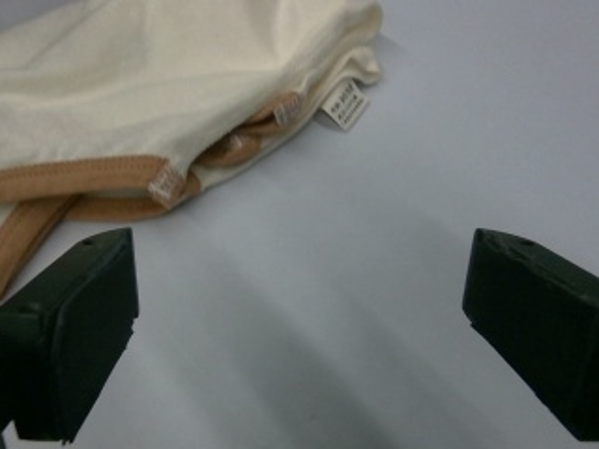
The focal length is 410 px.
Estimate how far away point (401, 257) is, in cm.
14.0
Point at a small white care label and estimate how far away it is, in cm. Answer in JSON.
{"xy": [345, 103], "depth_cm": 16.8}
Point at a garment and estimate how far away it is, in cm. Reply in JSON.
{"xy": [103, 111], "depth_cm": 18.3}
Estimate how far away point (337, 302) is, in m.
0.136
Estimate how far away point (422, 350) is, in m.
0.127
